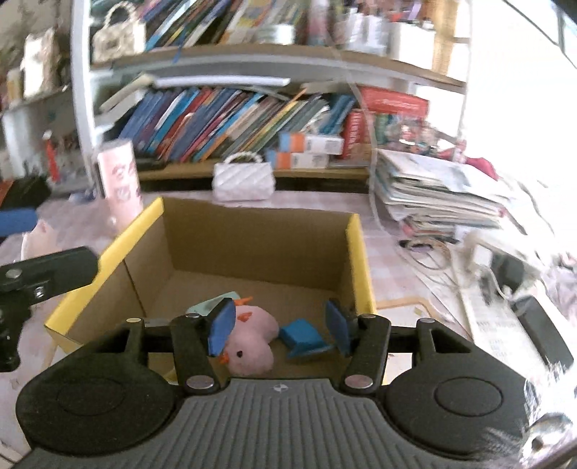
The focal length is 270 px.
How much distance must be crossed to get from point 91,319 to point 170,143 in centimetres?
53.0

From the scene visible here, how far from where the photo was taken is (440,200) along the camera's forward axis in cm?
43.0

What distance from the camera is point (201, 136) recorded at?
0.615 meters

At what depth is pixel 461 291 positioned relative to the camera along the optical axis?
0.339m

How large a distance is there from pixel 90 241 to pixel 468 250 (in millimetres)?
691

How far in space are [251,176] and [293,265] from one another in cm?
27.2

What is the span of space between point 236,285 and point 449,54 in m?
0.753

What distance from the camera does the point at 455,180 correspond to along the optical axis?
0.407m

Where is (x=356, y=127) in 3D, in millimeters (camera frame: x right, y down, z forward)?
(199, -287, 629)

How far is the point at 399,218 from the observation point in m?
0.472

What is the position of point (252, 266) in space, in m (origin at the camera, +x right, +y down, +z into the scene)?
(-0.035, 0.034, 0.350)

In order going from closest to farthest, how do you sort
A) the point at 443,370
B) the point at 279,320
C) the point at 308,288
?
1. the point at 443,370
2. the point at 279,320
3. the point at 308,288

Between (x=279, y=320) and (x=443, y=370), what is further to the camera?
(x=279, y=320)

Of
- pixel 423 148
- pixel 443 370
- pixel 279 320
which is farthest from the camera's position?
pixel 423 148

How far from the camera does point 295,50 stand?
462 mm

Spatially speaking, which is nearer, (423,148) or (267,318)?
(267,318)

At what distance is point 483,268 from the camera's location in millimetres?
343

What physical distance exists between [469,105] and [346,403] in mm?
751

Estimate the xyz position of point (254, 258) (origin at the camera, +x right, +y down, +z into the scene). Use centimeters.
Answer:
(-3.1, 2.3, 34.2)

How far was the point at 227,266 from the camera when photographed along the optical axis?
358 millimetres

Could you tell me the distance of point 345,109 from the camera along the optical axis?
605 millimetres

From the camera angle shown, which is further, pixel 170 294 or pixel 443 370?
pixel 170 294

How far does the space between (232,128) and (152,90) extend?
0.238 m
